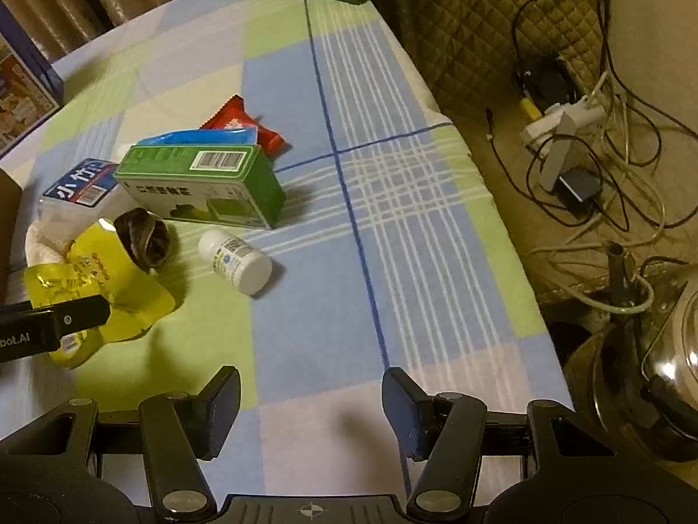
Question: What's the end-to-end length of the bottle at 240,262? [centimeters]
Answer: 5.3 cm

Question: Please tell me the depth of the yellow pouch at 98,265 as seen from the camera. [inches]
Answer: 10.4 in

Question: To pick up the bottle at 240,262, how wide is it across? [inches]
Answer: 1.0 in

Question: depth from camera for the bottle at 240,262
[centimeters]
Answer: 26.1 cm

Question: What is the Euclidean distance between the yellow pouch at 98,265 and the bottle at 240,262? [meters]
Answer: 0.098 m

